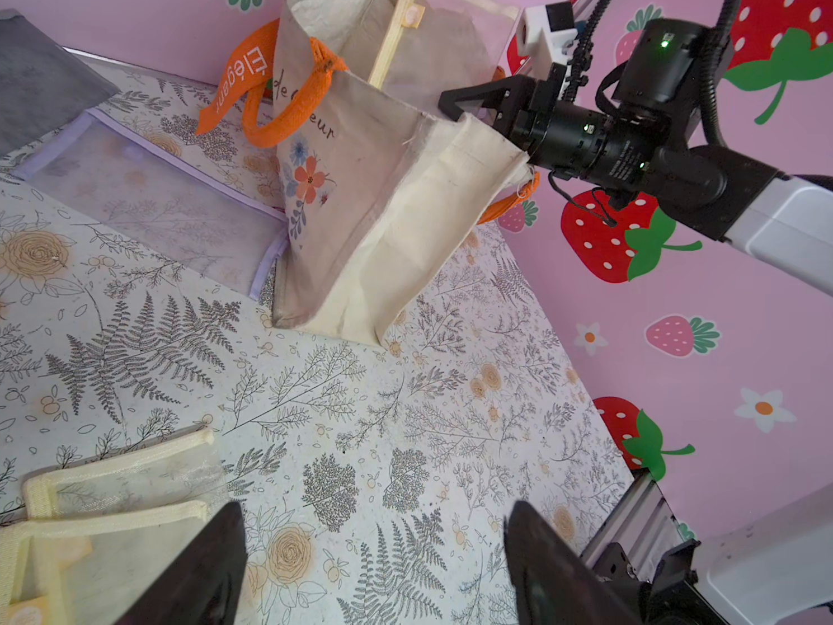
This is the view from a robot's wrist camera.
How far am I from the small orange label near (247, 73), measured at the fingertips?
Approximately 16.1 in
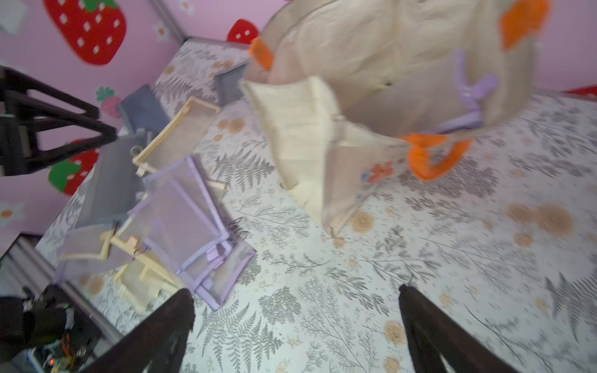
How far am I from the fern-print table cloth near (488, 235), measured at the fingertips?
Approximately 15.4 in
